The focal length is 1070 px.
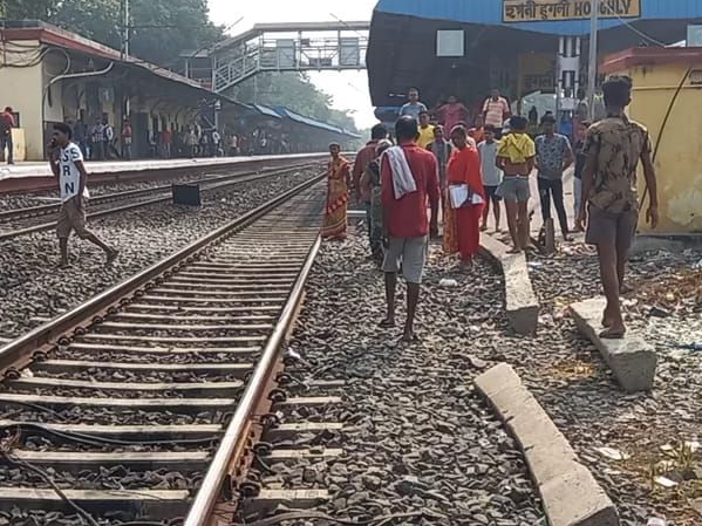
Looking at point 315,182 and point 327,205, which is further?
point 315,182

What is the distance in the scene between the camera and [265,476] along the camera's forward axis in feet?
15.8

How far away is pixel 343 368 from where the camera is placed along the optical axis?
7130mm

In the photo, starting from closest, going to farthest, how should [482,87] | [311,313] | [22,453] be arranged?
[22,453] → [311,313] → [482,87]

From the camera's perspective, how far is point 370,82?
5226 centimetres

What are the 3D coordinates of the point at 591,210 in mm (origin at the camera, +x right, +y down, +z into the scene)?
(1600, -356, 7466)

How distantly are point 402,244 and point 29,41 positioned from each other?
31.0 m

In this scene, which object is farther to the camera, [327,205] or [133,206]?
[133,206]

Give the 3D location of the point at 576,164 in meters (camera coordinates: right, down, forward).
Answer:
(3.08, -1.37, 15.33)

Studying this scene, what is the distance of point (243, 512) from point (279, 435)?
3.83ft

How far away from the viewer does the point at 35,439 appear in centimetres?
516

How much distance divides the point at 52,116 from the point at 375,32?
12249 millimetres

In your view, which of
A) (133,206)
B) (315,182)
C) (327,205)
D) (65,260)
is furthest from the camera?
(315,182)

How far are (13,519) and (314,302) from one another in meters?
5.93

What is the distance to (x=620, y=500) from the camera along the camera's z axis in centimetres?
465

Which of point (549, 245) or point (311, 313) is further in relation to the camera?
point (549, 245)

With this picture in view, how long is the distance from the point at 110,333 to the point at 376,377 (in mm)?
2239

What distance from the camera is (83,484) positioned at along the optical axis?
4542 mm

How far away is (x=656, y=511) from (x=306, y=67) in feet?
201

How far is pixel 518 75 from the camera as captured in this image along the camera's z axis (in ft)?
136

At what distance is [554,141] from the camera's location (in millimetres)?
13334

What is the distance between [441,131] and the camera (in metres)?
15.5

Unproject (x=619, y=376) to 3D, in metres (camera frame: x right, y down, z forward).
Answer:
(1.61, 0.69, 6.76)
